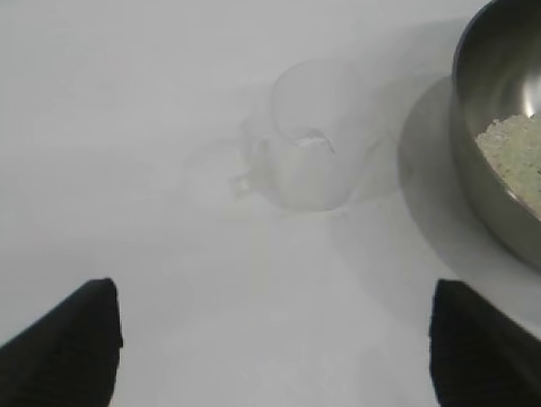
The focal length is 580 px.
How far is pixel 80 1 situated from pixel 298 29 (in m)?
0.174

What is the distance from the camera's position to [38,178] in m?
0.384

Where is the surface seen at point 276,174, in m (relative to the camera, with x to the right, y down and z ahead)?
(0.004, -0.020, 0.394)

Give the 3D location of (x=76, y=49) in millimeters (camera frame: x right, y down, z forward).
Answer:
(-146, -116, 439)

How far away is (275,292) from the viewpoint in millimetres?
354

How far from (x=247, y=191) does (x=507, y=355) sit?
11.91 inches

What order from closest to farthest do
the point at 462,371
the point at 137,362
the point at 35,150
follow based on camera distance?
the point at 462,371, the point at 137,362, the point at 35,150

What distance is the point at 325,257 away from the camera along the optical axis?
36.7cm

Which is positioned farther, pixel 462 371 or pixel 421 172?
pixel 421 172

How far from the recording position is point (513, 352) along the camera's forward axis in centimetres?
9.1

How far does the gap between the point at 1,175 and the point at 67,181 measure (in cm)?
4.2

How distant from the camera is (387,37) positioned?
0.463 m

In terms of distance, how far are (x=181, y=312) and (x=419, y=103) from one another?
0.231 m

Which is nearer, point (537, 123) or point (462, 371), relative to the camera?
point (462, 371)

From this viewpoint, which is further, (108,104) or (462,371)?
(108,104)

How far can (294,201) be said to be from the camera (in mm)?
385

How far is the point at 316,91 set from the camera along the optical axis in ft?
1.417

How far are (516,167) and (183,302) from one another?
241 millimetres

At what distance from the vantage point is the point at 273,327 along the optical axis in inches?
13.51

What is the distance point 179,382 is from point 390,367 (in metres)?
0.119

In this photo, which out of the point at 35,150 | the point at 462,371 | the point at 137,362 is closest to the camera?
the point at 462,371

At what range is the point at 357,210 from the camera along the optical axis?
1.259 ft

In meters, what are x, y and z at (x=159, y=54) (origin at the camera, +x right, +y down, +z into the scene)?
(-0.084, -0.113, 0.441)
